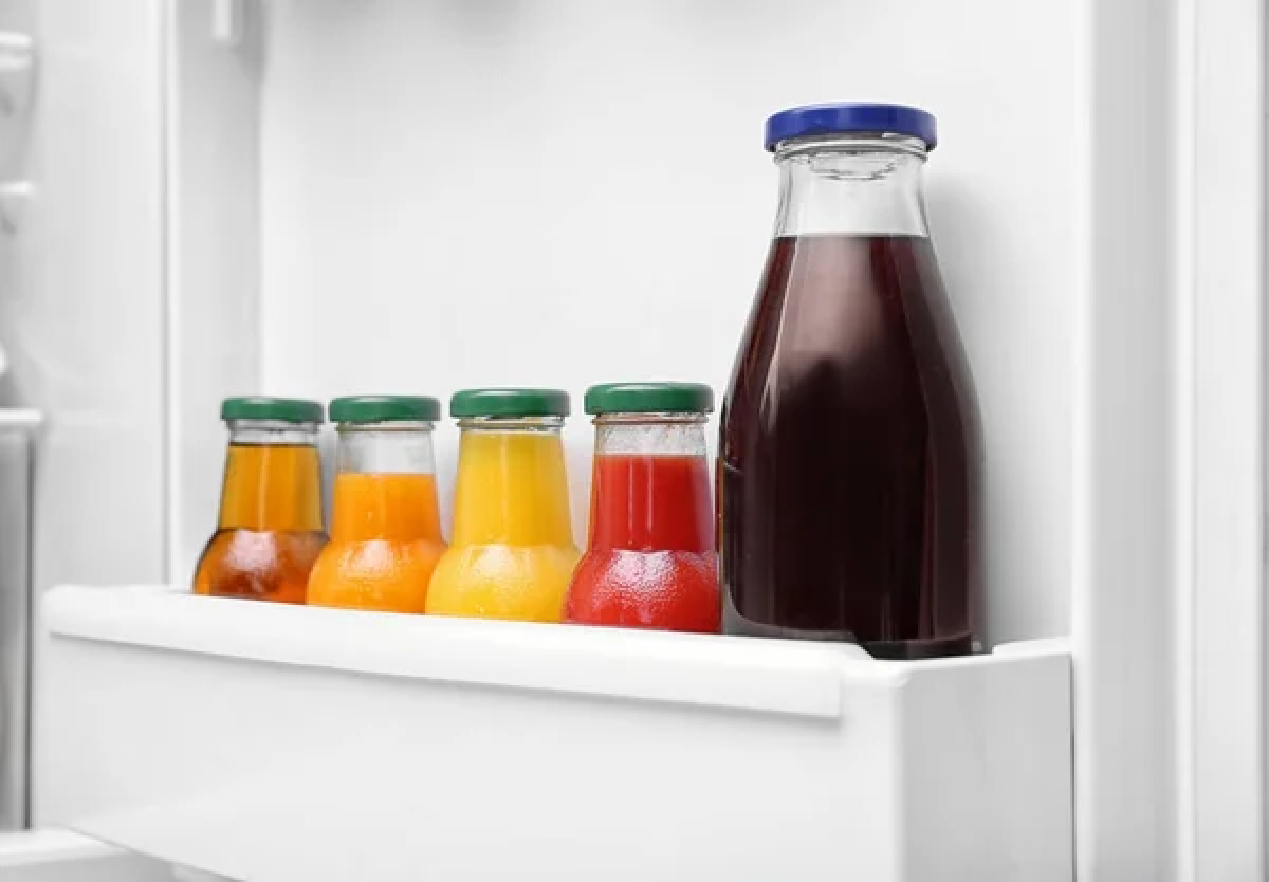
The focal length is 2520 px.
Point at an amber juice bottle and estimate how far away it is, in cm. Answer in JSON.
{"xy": [267, 502], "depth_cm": 101.7}
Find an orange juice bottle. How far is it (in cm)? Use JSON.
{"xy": [508, 508], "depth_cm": 91.2}
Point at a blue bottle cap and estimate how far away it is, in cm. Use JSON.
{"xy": [851, 121], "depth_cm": 81.0}
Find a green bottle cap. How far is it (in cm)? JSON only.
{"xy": [648, 398], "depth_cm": 85.6}
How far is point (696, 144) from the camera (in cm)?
93.9
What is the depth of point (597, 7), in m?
0.977
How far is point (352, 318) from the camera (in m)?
1.082
